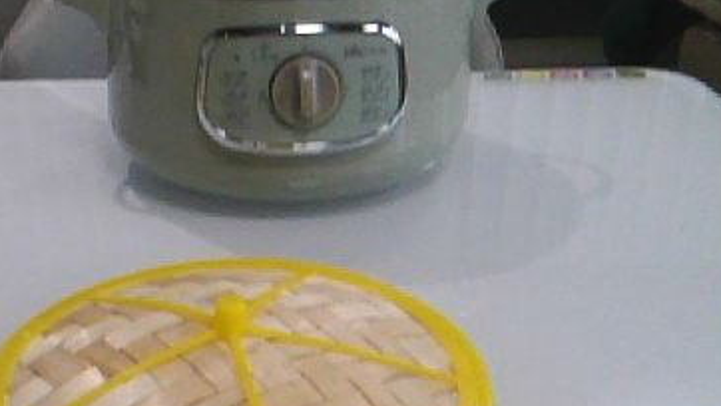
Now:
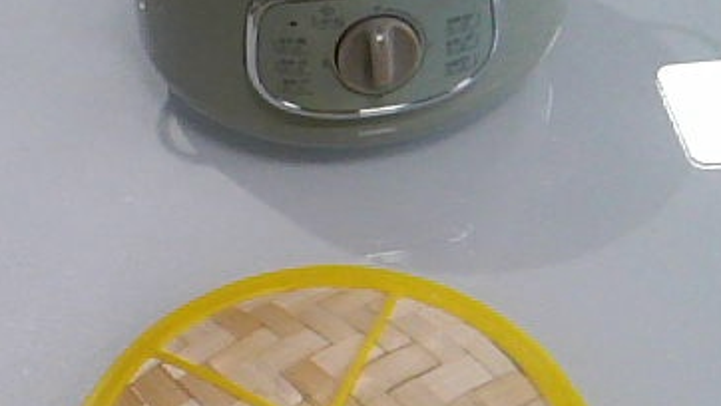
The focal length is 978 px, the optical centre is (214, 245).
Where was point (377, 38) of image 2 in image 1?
[304, 74]
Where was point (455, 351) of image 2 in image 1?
[357, 300]
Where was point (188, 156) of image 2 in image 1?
[140, 210]
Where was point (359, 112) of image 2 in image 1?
[289, 147]
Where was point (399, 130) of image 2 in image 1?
[324, 186]
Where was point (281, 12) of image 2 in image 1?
[227, 48]
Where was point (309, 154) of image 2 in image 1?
[246, 211]
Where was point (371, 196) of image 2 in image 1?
[298, 236]
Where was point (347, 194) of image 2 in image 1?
[277, 234]
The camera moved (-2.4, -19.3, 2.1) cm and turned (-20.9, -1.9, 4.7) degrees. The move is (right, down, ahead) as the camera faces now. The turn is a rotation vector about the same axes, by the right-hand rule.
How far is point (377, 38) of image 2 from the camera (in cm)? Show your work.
Same point in image 1: (304, 74)
Lens distortion: small
With the camera's turn undone = (304, 74) rotated by (20.9, 1.9, -4.7) degrees = (320, -349)
Shift in y = -349 - 38 = -387 px
Pixels from centre = -349 - 245 = -594 px
Depth = (focal length * move down - pixels from centre * move ahead) / shift = (978 * (-19.3) - (-594) * 2.1) / (-387) = (-18875.4 - (-1247.4)) / (-387) = -17628 / (-387) = 45.6 cm
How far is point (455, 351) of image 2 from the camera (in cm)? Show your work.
Same point in image 1: (357, 300)
Lens distortion: small
With the camera's turn undone = (357, 300) rotated by (20.9, 1.9, -4.7) degrees = (388, -82)
Shift in y = -82 - 351 = -433 px
Pixels from centre = -82 - 245 = -327 px
Depth = (focal length * move down - pixels from centre * move ahead) / shift = (978 * (-19.3) - (-327) * 2.1) / (-433) = (-18875.4 - (-686.7)) / (-433) = -18188.7 / (-433) = 42.0 cm
